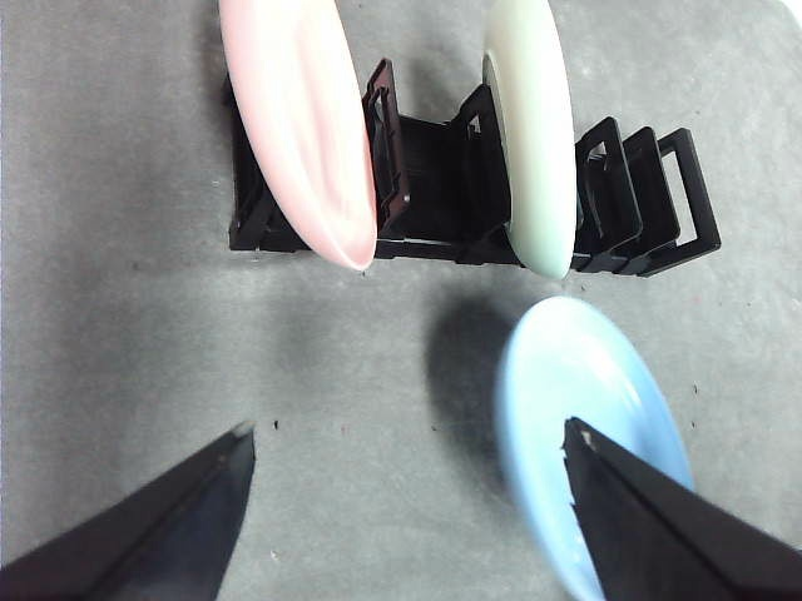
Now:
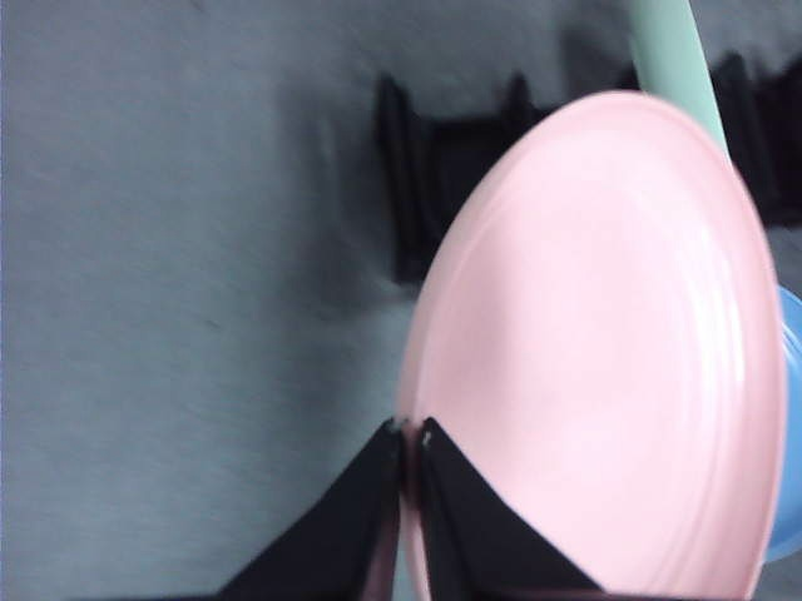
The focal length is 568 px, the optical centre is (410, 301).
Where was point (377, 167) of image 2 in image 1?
[227, 125]
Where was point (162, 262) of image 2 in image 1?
out of view
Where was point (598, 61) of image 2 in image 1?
[444, 98]
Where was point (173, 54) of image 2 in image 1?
out of view
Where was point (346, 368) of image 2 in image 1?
[157, 327]
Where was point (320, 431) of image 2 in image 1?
[110, 396]
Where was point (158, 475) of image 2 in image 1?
out of view
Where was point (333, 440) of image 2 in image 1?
[127, 409]
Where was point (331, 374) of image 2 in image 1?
[137, 332]
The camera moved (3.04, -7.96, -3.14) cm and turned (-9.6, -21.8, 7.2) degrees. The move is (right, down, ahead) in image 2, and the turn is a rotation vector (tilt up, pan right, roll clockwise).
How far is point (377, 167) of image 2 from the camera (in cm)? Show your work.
Match in image 1: (227, 125)
Lens distortion: small
Without the rotation = (227, 125) rotated by (9.6, 21.8, -7.2) degrees = (418, 38)
Parallax in y = 38 - 167 = -129 px
Pixels from centre = 38 - 301 = -263 px
Depth = (focal length * move down - pixels from centre * move ahead) / parallax = (568 * (-7.96) - (-263) * (-3.14)) / (-129) = (-4521.28 - 825.82) / (-129) = -5347.1 / (-129) = 41.5 cm
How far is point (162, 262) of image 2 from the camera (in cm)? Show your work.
Match in image 1: out of view, so can't triangulate
Depth by eye ≈ 39.2 cm
